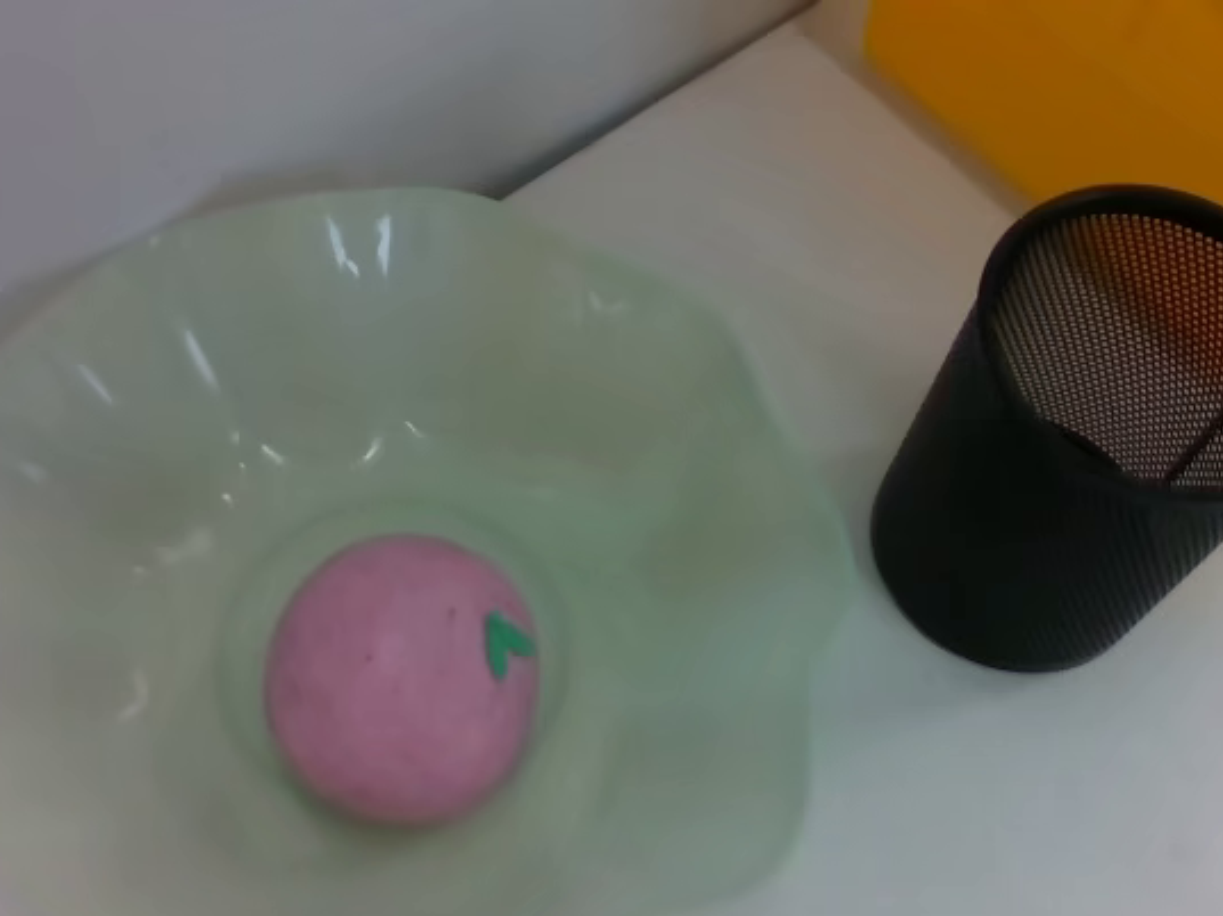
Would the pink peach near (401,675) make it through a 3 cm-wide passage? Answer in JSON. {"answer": false}
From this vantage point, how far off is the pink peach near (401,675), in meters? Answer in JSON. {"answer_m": 0.305}
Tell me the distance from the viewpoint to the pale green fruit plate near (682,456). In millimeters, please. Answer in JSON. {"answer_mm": 370}
